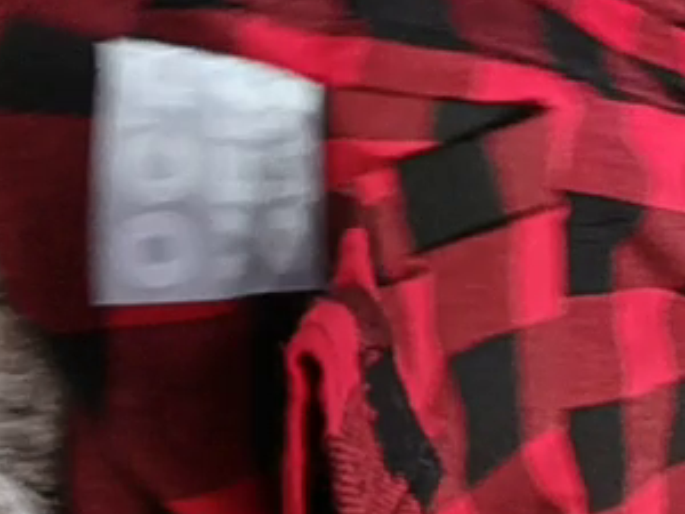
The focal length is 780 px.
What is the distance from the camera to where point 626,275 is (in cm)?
28.0

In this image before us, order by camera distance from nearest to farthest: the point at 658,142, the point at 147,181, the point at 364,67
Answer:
1. the point at 147,181
2. the point at 364,67
3. the point at 658,142

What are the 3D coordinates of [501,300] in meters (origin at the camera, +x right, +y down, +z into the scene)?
(0.046, 0.013, 0.226)

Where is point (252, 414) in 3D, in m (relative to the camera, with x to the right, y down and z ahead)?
(-0.019, 0.033, 0.162)

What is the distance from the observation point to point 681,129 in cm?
27.6

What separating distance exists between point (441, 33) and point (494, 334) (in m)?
0.088

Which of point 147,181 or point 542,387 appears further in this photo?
point 542,387

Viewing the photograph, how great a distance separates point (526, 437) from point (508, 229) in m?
0.065

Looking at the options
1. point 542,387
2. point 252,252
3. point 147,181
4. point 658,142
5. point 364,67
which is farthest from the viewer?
point 658,142

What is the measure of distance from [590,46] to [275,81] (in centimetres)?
13.6

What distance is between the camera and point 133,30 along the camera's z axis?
0.528 feet

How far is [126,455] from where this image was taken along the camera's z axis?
150mm

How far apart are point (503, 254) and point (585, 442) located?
0.082 m

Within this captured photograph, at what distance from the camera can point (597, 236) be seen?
0.263m

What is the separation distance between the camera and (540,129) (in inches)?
8.97

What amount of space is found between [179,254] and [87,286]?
0.020 metres

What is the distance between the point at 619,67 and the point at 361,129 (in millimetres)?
118

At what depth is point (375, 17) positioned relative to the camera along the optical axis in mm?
207

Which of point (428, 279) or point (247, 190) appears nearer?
point (247, 190)

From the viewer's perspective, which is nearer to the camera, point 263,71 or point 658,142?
point 263,71

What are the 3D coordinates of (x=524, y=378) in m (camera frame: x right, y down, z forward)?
(0.055, 0.037, 0.233)

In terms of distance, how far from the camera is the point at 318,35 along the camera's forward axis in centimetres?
19.9

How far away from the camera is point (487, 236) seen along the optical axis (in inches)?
8.78
